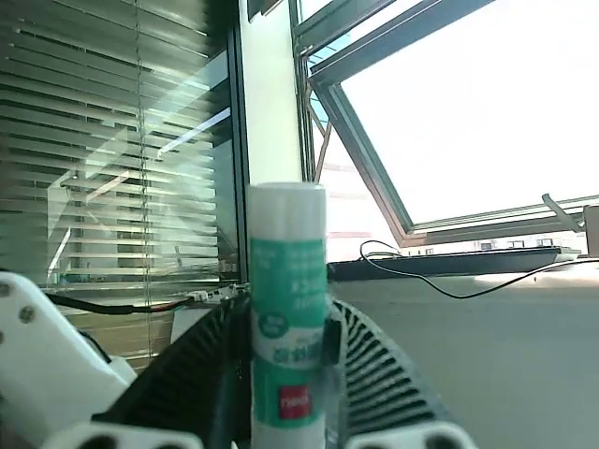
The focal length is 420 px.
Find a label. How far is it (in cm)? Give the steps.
Pixel: (287, 270)
Edges: (287, 242), (291, 427)
Size in pixels = √((291 - 287)² + (427 - 242)²) = 185 px
True size ≈ 5.2 cm
Distance from the camera = focal length · true size / size in pixels = 420 · 5.2 / 185 = 11.8 cm
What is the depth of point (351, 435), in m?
0.078
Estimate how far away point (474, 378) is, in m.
0.478
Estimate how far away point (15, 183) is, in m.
0.601
